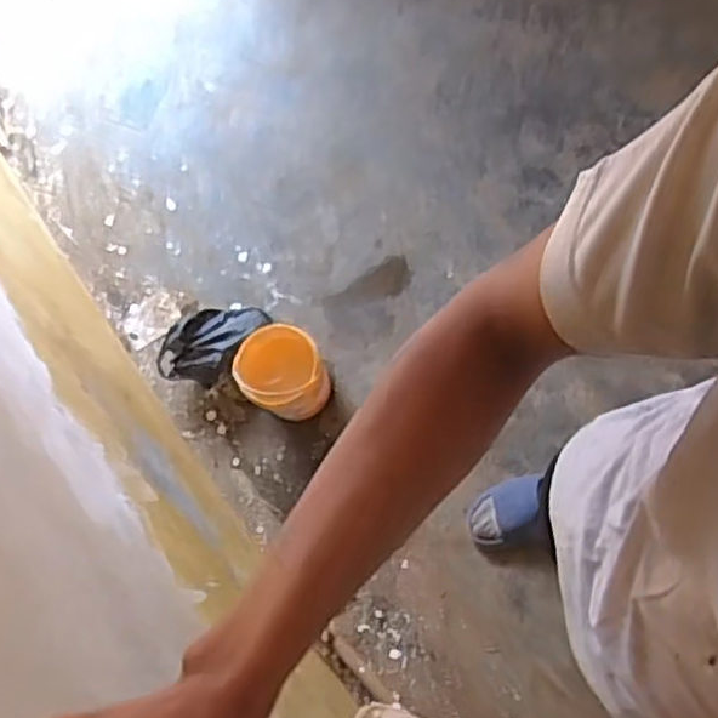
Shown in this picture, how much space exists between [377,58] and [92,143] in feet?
2.195

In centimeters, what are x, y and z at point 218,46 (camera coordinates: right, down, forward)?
(-30.4, -68.2, 195.2)

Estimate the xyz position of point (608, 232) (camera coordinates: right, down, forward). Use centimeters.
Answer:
(10.5, -5.2, 34.6)

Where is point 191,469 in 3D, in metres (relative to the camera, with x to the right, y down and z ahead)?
(-0.319, 0.217, 1.583)

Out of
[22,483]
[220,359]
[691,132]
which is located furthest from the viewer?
[220,359]

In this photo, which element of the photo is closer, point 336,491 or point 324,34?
point 336,491

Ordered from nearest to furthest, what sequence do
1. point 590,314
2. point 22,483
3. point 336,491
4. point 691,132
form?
point 691,132
point 590,314
point 336,491
point 22,483

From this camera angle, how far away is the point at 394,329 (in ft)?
5.565

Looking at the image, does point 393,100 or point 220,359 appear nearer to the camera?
point 220,359

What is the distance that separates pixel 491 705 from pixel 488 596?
0.201 m

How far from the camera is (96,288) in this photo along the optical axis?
1.849m

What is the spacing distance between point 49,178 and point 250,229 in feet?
1.584

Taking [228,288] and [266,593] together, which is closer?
[266,593]

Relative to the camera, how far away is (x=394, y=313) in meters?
1.701

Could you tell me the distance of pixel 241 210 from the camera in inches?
71.05

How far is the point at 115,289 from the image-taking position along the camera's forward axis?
1.848 metres

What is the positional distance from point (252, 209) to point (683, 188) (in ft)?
5.158

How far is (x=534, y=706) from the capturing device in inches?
56.56

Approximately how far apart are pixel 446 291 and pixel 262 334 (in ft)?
1.295

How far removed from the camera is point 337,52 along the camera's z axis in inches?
77.95

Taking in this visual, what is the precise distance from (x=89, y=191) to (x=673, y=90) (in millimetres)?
1409

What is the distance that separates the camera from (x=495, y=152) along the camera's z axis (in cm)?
194.4

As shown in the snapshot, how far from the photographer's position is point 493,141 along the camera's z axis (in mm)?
1932
